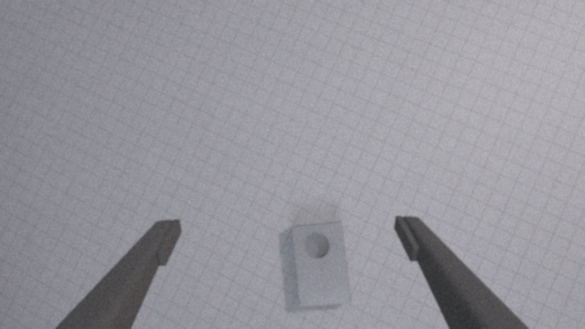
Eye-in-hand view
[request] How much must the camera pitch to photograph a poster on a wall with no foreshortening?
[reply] 82 degrees
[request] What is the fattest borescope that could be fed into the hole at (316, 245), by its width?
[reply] 2.0 centimeters
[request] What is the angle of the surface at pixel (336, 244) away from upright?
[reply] 90 degrees
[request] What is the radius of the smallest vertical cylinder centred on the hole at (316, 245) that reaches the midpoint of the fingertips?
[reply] 2.8 centimeters
